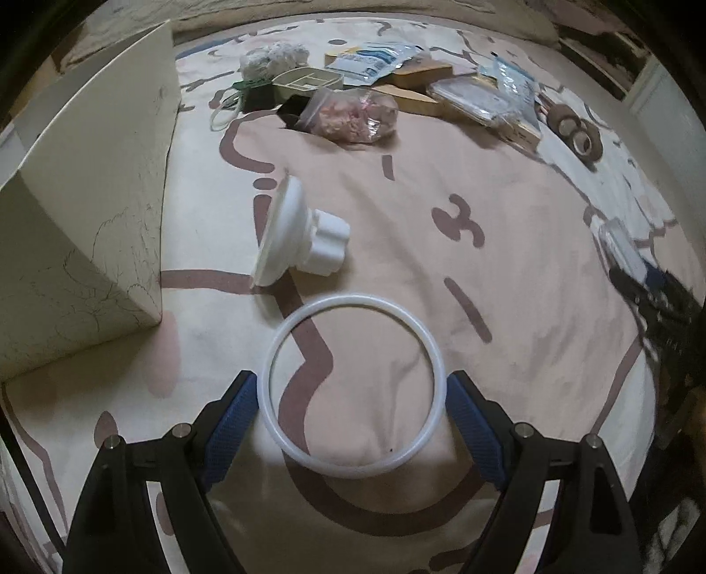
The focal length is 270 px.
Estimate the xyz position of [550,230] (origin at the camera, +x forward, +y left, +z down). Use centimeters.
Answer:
(14.7, -13.9, -5.1)

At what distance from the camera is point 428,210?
145 mm

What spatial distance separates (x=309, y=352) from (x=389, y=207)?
8.9 cm

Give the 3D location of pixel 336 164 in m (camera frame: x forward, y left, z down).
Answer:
(0.152, 0.009, -0.085)

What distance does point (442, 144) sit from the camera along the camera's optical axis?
169mm

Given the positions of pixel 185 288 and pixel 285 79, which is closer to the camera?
pixel 185 288

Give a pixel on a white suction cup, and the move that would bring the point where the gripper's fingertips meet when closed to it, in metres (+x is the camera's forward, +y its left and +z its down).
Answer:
(296, 234), offset (-0.030, 0.021, -0.061)

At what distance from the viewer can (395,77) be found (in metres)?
0.174

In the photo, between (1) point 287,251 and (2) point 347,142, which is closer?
(1) point 287,251

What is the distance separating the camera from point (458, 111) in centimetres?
17.4

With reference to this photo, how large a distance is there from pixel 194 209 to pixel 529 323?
20.7 centimetres

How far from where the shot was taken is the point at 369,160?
15.7cm

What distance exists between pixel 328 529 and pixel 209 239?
156mm

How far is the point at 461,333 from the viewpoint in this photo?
0.120 m

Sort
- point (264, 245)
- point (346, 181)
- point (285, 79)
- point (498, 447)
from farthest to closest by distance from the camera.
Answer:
point (285, 79) → point (346, 181) → point (264, 245) → point (498, 447)

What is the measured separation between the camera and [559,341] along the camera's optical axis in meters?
0.119

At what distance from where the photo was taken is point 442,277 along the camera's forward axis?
0.426 ft

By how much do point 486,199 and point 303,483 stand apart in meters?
0.187

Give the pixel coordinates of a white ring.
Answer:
[353, 389]

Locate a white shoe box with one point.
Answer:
(88, 177)
